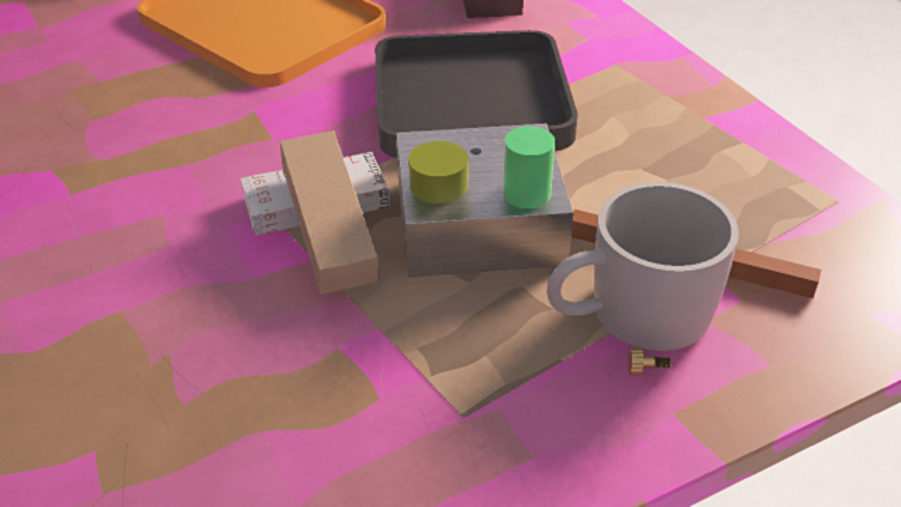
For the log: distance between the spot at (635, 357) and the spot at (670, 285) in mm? 58
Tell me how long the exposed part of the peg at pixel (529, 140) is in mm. 49
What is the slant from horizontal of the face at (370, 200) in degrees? 90
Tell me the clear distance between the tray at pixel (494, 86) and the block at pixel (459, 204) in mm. 33
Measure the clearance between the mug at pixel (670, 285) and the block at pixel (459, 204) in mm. 28
